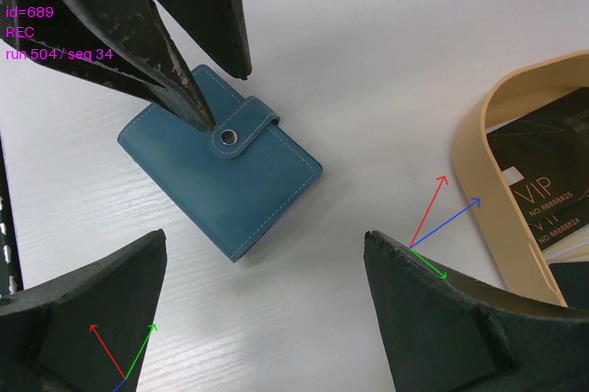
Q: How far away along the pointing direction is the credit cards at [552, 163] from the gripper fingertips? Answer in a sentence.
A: The fingertips would come level with the credit cards at [552, 163] after a forward move of 5.3 cm.
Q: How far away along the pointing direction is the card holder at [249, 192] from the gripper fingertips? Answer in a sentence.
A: The approach-axis offset between the TCP and the card holder at [249, 192] is 4.7 cm.
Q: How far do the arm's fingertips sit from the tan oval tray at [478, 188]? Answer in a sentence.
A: The tan oval tray at [478, 188] sits 12.4 cm from the gripper's fingertips.
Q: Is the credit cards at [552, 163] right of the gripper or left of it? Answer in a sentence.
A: To bring the tool in line with the credit cards at [552, 163], nudge it right.
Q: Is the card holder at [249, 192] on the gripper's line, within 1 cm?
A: No
